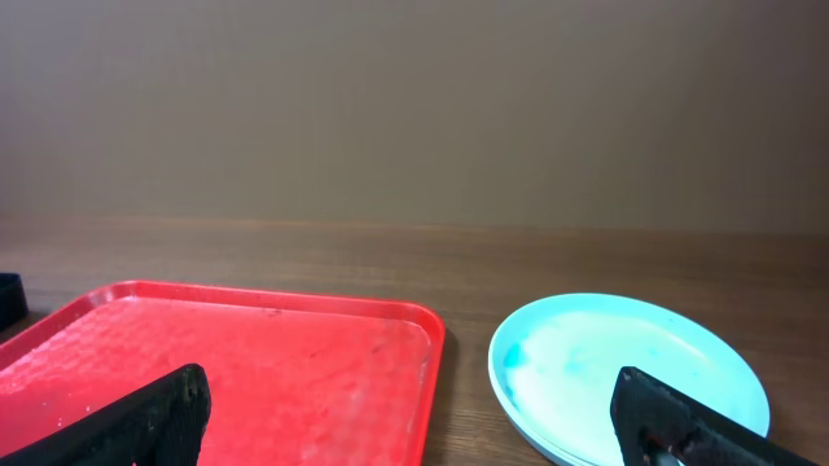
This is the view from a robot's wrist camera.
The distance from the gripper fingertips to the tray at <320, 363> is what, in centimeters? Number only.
29.9

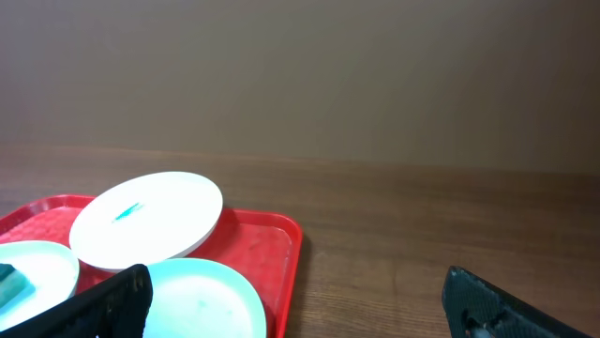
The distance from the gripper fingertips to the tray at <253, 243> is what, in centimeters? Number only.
30.3

